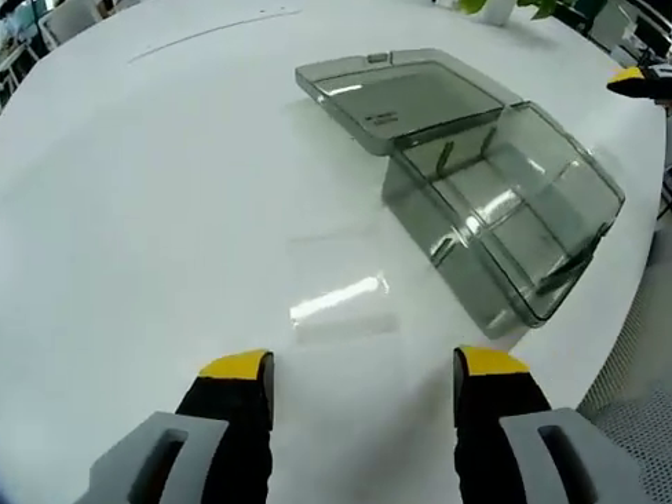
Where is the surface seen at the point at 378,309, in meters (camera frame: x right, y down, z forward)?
(0.021, 0.029, 0.144)

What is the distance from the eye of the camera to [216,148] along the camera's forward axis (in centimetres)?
18.9

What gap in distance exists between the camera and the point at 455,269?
13.8 cm

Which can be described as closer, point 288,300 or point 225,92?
point 288,300

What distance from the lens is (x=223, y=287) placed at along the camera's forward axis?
14.5 centimetres

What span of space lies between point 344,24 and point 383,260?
0.36 m

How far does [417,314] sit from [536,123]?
0.608 feet

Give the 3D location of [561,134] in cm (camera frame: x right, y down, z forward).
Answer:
(17.7, -9.0, 16.4)

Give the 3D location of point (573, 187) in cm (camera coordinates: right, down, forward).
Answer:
(19.2, -4.8, 17.4)

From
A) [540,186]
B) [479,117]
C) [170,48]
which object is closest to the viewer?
[479,117]

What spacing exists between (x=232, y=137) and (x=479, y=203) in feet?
0.60

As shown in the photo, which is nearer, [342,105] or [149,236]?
[149,236]

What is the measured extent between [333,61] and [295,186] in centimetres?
11.9

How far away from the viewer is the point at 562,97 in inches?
11.28

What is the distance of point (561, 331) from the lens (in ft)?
0.45

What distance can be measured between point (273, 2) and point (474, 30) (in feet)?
1.23

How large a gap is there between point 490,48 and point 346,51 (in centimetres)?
26.4

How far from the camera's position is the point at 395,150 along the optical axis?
0.13 metres

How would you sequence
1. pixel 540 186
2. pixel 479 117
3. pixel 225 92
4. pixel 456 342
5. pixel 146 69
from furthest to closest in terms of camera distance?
pixel 146 69, pixel 225 92, pixel 540 186, pixel 479 117, pixel 456 342

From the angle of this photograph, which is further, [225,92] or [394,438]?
[225,92]

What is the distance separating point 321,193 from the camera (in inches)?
6.88

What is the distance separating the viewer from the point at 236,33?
29.1 centimetres

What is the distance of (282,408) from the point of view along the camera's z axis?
121 mm
